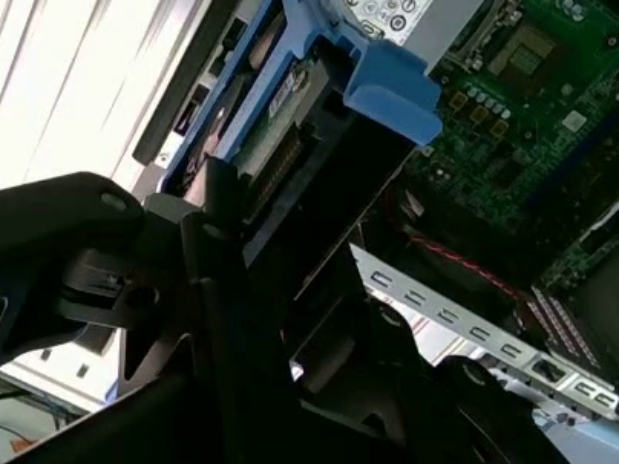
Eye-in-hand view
From the viewpoint of this photo, the square chip seen at (530, 55) is 0.40 meters away.
The square chip seen at (530, 55) is approximately 0.04 meters in width.
